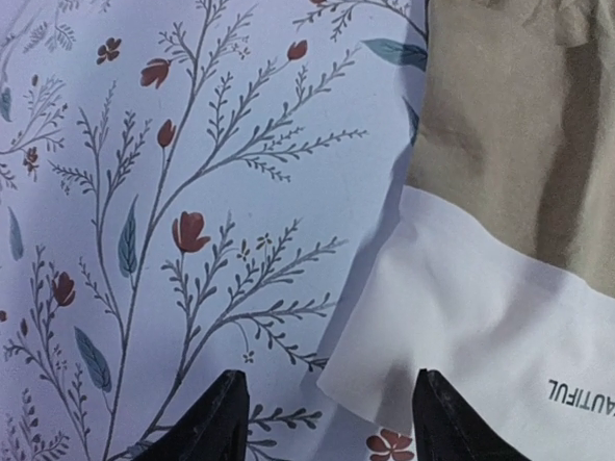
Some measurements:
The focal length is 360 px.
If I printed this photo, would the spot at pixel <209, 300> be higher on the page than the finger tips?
yes
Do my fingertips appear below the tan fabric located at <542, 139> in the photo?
yes
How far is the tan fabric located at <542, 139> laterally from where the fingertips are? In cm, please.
7.7 right
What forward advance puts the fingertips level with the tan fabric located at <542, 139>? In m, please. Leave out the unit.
0.050
